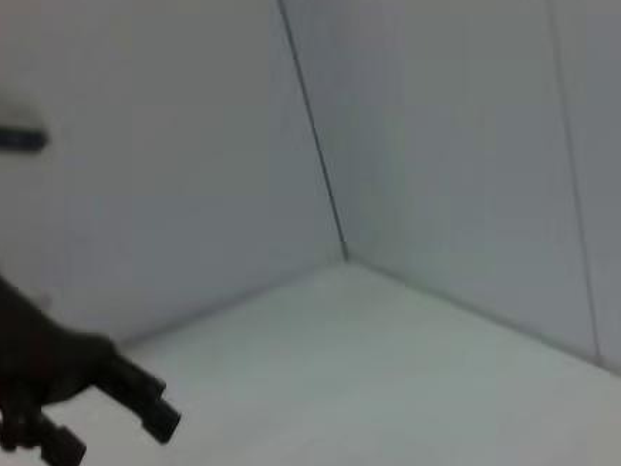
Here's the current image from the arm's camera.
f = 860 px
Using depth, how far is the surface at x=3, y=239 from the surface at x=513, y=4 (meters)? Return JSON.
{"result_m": 0.572}
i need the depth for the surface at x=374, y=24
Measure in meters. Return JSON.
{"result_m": 0.797}
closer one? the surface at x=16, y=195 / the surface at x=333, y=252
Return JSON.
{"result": "surface at x=16, y=195"}
